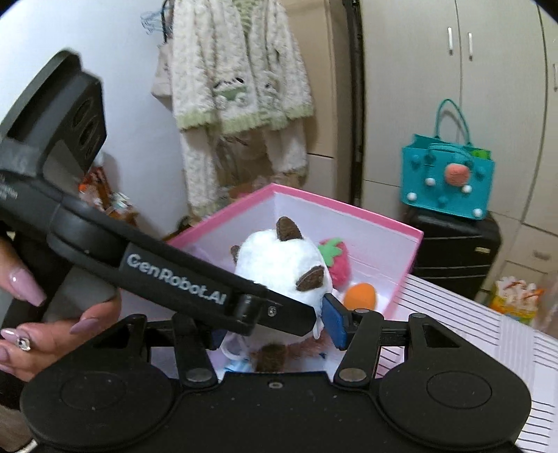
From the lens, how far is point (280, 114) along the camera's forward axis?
2.962ft

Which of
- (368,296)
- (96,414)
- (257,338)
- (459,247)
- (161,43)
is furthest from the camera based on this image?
(161,43)

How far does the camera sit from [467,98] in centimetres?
57.3

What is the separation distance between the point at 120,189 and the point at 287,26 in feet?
3.540

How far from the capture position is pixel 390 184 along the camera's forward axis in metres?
0.898

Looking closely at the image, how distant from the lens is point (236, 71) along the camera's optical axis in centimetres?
70.0

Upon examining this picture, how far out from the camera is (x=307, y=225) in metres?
0.333

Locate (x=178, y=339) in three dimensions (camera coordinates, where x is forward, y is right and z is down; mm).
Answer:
(83, -34, 35)

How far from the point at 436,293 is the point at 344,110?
95.8 cm

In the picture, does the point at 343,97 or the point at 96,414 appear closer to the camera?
the point at 96,414

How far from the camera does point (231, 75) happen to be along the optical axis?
700 mm

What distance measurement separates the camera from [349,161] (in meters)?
1.163

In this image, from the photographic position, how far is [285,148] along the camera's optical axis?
3.565 ft

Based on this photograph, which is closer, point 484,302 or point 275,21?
point 275,21

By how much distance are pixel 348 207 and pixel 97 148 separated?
245mm

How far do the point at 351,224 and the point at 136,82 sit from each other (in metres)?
1.292

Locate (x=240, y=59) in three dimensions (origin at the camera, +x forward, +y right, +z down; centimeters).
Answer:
(69.1, -11.3, -59.2)

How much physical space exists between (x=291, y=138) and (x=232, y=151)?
402 millimetres

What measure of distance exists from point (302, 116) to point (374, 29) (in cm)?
44.4

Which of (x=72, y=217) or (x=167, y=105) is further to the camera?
(x=167, y=105)

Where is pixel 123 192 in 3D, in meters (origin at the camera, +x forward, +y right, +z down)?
(1.163, -0.782, -0.251)

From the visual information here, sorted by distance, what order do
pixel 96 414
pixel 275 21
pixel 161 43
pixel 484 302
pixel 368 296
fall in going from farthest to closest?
pixel 161 43 → pixel 484 302 → pixel 275 21 → pixel 368 296 → pixel 96 414

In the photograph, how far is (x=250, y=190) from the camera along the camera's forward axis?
1.124 metres
